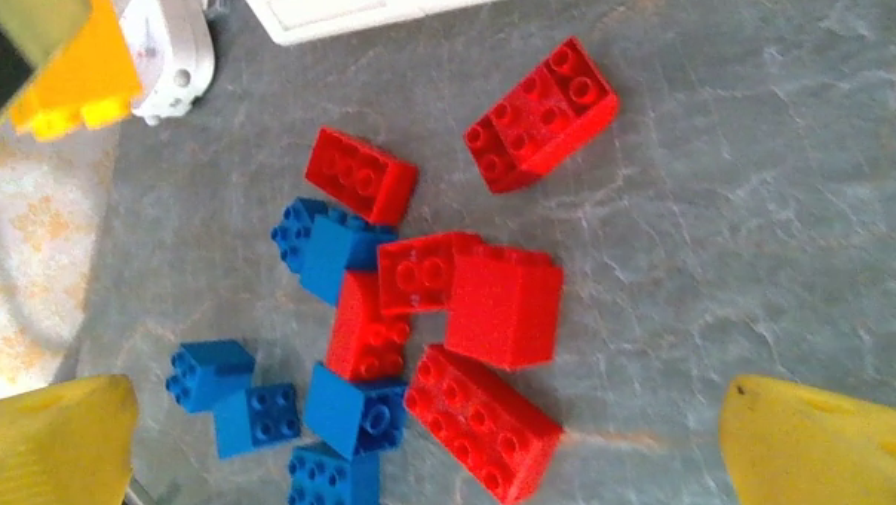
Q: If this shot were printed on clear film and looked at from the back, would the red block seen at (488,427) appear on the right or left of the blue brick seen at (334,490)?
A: Left
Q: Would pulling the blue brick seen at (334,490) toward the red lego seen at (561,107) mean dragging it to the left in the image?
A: No
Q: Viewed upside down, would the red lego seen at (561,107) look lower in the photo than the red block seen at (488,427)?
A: Yes
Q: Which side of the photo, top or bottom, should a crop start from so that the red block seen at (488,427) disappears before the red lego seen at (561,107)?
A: Bottom
